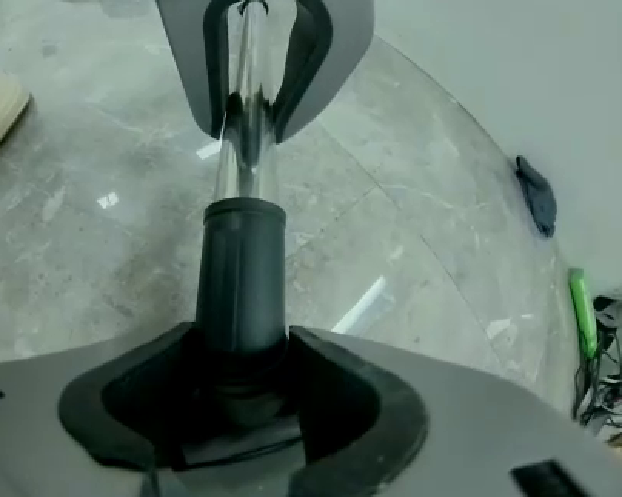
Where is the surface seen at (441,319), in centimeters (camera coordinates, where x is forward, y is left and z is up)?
(23.5, -13.2, -7.2)

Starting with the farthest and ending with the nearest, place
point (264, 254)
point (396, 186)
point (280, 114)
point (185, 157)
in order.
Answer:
point (396, 186), point (185, 157), point (280, 114), point (264, 254)

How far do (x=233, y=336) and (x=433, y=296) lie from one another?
21.7cm

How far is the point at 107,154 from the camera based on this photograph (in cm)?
14.1

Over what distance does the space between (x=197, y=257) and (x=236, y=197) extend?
83 millimetres

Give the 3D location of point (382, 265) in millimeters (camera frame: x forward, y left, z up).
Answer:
(222, -66, -16)

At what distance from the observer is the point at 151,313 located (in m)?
0.132

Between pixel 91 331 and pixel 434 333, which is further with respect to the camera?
pixel 434 333

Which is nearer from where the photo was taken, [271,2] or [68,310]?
[68,310]

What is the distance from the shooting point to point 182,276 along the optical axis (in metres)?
0.148

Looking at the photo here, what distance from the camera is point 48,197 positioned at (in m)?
0.110

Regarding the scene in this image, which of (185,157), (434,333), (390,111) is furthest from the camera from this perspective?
(390,111)

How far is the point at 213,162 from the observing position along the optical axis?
183mm

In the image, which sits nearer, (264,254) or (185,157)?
(264,254)

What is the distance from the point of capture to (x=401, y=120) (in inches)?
12.83

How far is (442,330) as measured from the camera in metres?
0.232

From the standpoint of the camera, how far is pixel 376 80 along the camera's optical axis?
0.349m

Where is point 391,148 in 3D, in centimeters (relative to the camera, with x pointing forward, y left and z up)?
(28.9, -10.9, 12.4)

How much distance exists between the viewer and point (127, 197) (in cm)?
14.2

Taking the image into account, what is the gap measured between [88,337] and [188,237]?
0.338ft

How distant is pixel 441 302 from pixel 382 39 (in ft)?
1.991

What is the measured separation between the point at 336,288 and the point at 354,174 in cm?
12.3

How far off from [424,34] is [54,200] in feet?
2.369
